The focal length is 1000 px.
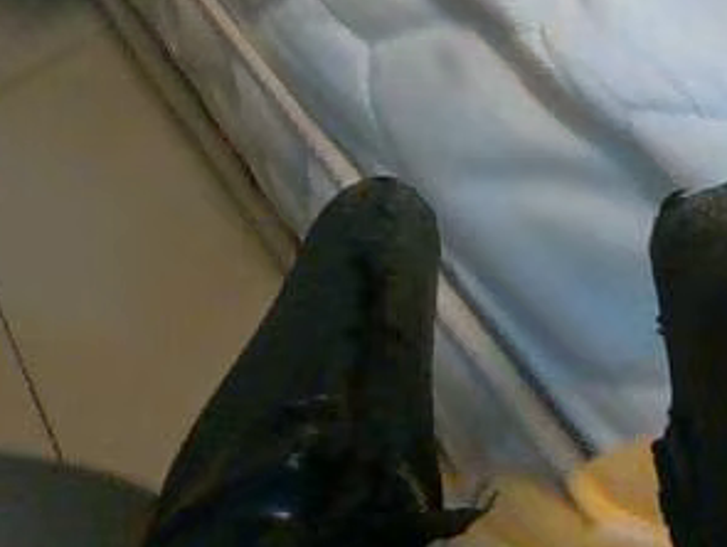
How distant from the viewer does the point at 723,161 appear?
0.205 m

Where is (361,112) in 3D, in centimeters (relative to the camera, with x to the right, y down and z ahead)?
(0.0, -5.0, 30.7)

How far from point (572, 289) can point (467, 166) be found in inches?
1.80

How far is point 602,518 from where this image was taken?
212 millimetres

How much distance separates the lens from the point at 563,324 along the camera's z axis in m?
0.252

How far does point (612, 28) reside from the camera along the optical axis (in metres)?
0.228

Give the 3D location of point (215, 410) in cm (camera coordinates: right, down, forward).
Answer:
(-1.0, 0.9, 7.1)

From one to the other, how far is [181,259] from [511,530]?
731 mm

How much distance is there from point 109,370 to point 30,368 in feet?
0.254

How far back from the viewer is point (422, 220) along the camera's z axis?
0.327 feet

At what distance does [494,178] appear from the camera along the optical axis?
25.8cm

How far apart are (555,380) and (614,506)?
57 millimetres

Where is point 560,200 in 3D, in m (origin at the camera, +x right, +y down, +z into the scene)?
(0.048, -0.018, 0.240)

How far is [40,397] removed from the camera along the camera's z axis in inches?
36.41

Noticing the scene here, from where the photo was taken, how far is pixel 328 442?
0.066m

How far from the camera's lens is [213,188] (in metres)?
0.979
